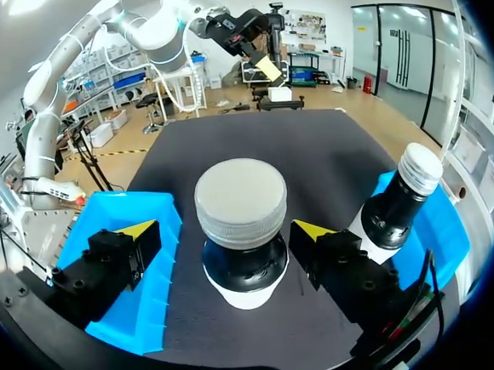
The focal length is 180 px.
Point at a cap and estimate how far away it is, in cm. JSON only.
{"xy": [239, 197], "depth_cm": 7.2}
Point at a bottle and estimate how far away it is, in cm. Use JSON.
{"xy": [370, 225], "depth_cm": 11.2}
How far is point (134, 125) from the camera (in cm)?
258.4
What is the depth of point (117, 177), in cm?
158.5
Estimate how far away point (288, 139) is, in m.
0.46
